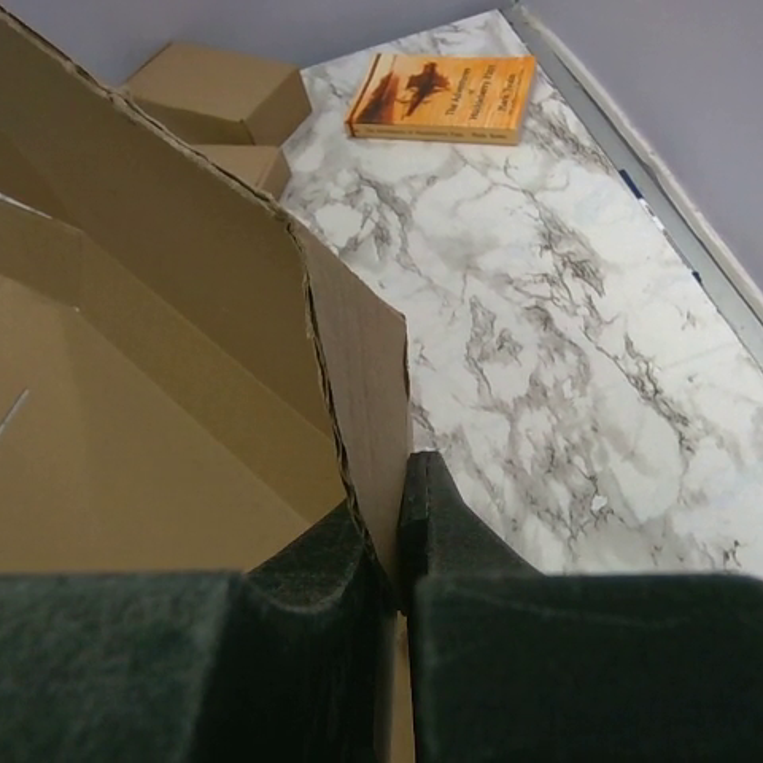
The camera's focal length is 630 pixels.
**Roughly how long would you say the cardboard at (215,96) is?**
Around 195 mm, longest side.

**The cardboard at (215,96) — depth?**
Maybe 622 mm.

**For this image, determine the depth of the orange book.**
Estimated at 623 mm.

